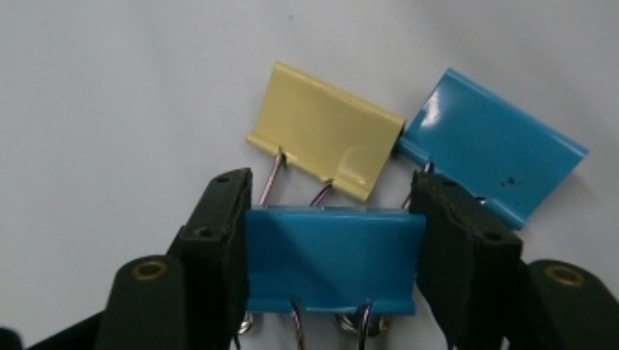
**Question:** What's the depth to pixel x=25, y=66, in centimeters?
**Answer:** 15.1

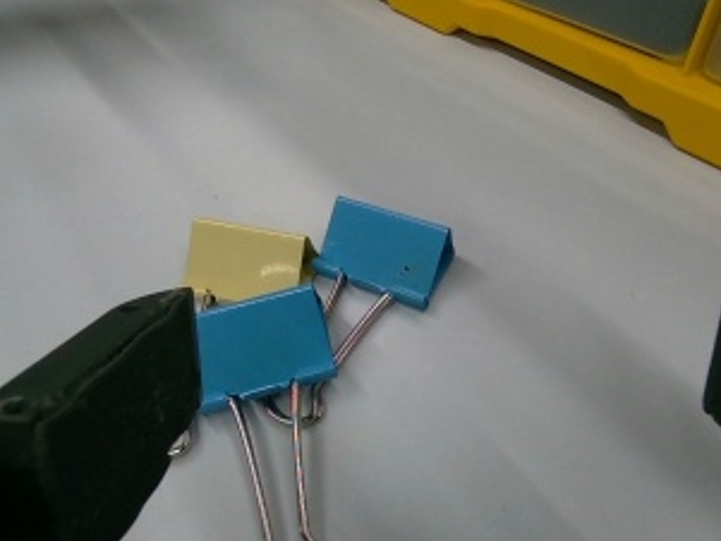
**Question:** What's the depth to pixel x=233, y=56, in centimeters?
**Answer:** 30.0

